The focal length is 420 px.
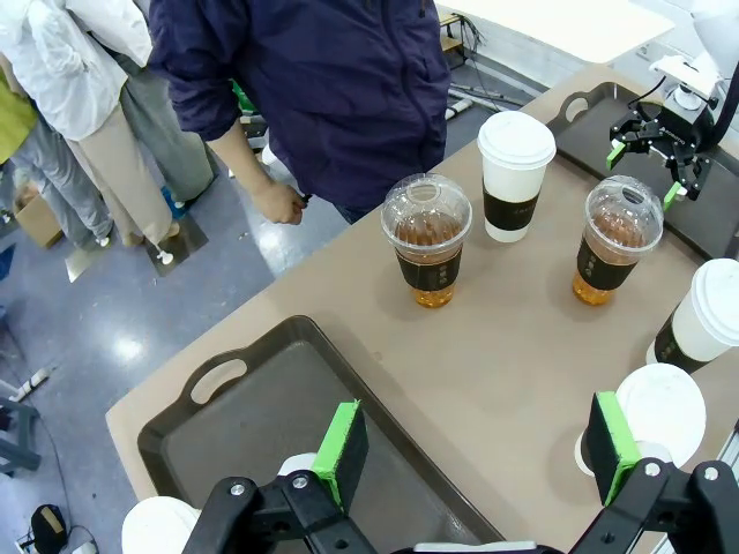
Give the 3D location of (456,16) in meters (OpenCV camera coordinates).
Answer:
(0.522, -1.586, 2.108)

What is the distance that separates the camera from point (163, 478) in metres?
0.43

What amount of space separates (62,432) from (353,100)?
6.134 feet

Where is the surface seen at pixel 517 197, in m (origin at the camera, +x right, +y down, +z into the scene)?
(0.176, -0.100, 0.467)

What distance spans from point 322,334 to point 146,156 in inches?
84.57

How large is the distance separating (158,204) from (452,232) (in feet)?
5.67

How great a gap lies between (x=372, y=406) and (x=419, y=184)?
247 mm

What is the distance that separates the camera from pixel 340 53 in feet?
1.68

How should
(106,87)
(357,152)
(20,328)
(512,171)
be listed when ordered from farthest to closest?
(20,328), (106,87), (357,152), (512,171)

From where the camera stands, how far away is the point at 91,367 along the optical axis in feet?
5.28

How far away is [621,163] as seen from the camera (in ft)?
1.95

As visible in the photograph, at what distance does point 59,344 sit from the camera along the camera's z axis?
1711 millimetres

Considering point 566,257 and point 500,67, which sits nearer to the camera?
point 566,257

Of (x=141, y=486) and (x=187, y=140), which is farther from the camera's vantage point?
(x=187, y=140)

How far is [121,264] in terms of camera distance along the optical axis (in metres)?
1.91

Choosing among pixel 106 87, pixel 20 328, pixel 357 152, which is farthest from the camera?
pixel 20 328

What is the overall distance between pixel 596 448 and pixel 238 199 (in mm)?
2063

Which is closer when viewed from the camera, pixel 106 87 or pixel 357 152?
pixel 357 152

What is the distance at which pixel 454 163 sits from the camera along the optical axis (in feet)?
2.14

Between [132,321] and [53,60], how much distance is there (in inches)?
46.47

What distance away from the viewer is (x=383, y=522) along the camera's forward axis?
0.39 m

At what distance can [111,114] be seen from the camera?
1335 mm

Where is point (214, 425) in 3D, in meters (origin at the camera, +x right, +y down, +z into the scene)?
(-0.194, 0.178, 0.481)
